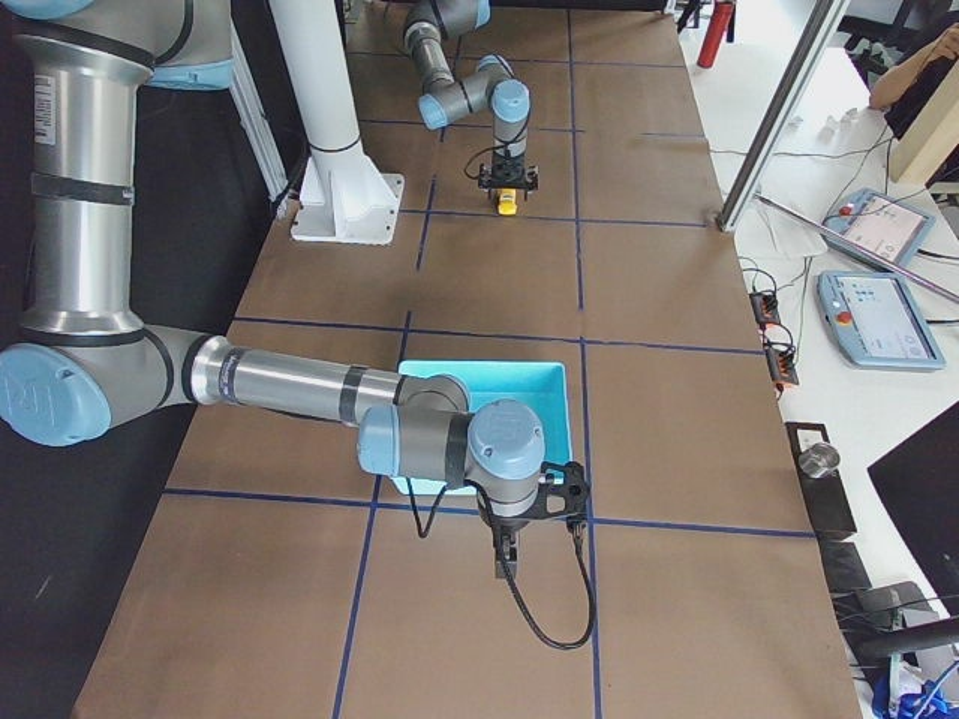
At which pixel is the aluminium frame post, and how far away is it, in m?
(802, 68), 1.089 m
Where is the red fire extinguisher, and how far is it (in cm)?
(712, 41), 204.9 cm
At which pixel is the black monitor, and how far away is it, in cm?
(916, 486), 90.9 cm
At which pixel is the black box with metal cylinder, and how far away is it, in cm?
(817, 457), 108.8 cm
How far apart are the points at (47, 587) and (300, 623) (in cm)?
41.0
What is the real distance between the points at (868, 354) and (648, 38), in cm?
140.7
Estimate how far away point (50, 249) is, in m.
0.564
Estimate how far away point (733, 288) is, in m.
1.329
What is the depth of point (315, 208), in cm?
146.0
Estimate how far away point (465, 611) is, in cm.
91.8
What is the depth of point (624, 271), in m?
1.359
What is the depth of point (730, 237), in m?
1.420
